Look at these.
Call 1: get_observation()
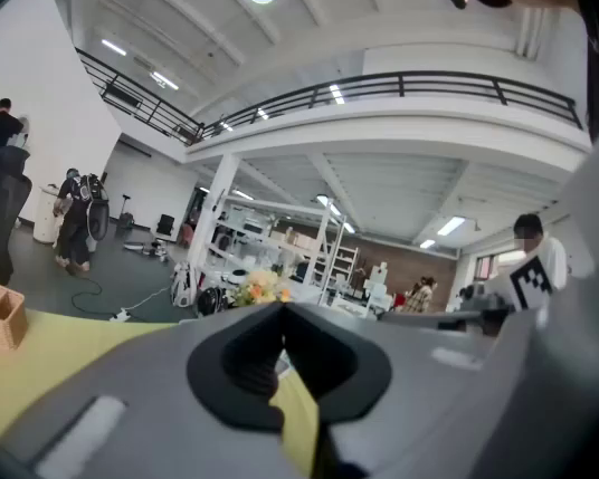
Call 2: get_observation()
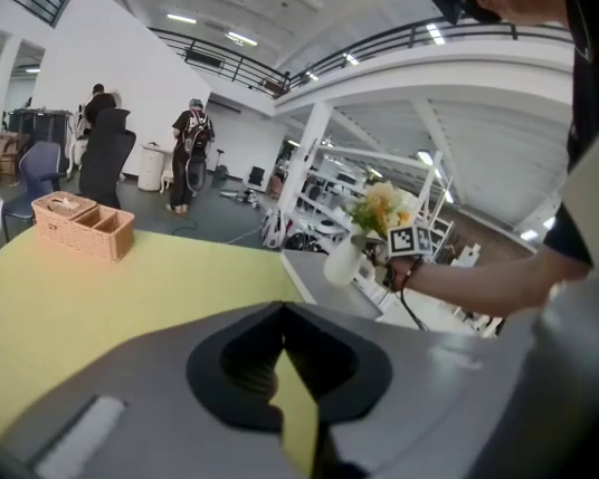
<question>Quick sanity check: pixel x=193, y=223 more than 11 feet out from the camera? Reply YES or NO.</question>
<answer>NO</answer>
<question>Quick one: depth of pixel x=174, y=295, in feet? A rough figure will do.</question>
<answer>1 foot</answer>
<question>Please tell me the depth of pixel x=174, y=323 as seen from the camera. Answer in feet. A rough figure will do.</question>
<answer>1 foot</answer>
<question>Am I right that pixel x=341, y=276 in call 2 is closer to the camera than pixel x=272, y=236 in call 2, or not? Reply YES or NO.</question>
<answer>YES</answer>
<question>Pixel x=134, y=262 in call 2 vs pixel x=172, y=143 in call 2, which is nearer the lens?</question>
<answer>pixel x=134, y=262 in call 2</answer>
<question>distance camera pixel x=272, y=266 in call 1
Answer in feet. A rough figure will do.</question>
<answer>7 feet</answer>
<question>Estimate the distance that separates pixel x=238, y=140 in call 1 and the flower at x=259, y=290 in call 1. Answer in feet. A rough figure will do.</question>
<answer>9 feet</answer>
